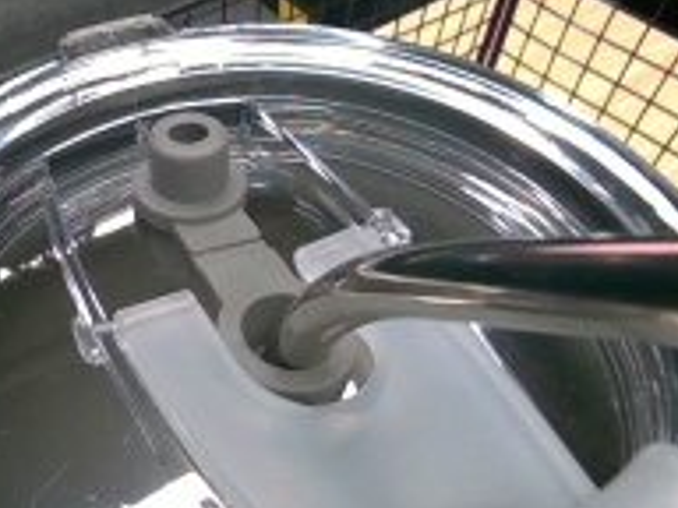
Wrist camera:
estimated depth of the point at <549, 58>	50.5 cm.
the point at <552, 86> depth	49.1 cm.
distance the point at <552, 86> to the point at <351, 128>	39.6 cm.
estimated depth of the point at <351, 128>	12.2 cm.
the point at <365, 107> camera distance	12.2 cm.
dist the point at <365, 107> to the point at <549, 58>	41.3 cm.
